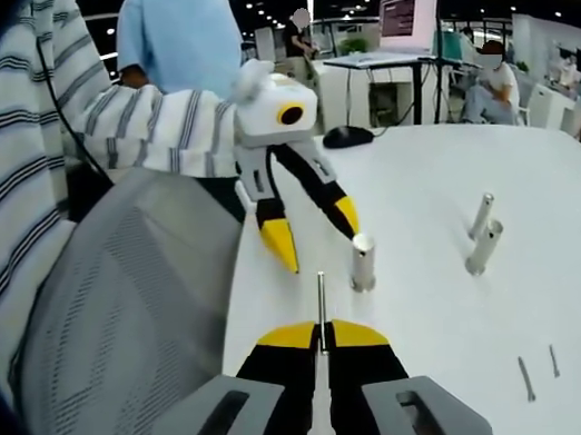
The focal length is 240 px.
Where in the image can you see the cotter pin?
(321, 294)

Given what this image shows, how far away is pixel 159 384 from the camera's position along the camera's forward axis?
158 mm

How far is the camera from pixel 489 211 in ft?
0.631

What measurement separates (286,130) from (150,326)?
9.02 inches

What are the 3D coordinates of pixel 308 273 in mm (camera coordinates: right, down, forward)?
(19, 61, 252)

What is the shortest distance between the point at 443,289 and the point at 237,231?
274 mm

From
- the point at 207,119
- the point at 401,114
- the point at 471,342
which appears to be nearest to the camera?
the point at 471,342

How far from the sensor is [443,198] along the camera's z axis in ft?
0.954

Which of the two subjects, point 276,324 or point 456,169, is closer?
point 276,324

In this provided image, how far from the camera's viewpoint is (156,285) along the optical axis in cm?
19.7

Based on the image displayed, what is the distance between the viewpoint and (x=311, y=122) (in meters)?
0.220

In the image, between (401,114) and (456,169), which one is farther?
(401,114)

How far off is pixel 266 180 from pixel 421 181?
0.841 feet

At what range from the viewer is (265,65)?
0.629ft

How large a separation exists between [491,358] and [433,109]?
2.109 meters

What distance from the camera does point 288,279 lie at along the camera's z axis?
0.252 m

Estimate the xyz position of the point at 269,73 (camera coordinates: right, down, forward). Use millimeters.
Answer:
(-23, -137, 196)

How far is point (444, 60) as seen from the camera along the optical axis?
1.169 m
